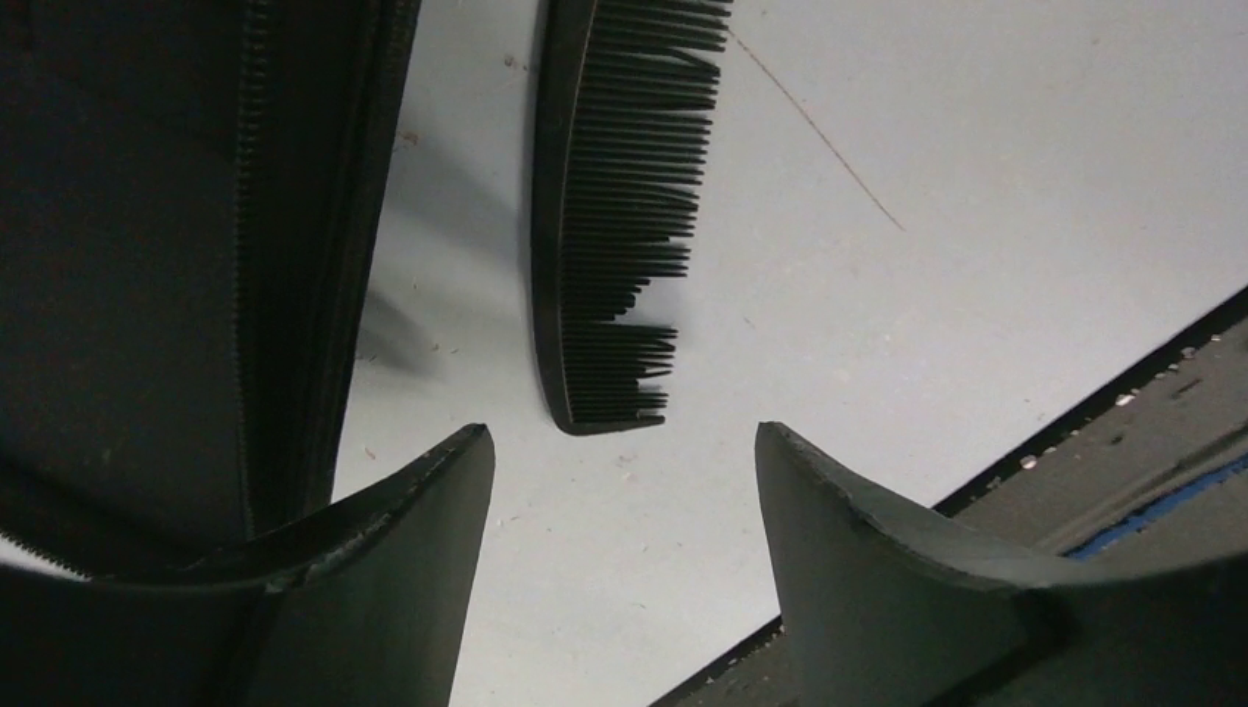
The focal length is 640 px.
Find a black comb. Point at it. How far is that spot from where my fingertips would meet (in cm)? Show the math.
Where the fingertips would meet: pixel (621, 435), depth ≈ 14.9 cm
Black comb: pixel (626, 87), depth ≈ 12.5 cm
Forward = object depth - fingertip depth = 12.5 - 14.9 = -2.4 cm
Right of the fingertips ≈ 0.1 cm
Down from the fingertips ≈ -7.2 cm
Straight-line distance = √(forward² + right² + down²) = √((-2.4)² + 0.1² + (-7.2)²) = 7.6 cm
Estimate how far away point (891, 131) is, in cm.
13.7
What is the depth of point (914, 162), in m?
0.141
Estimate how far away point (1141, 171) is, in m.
0.149
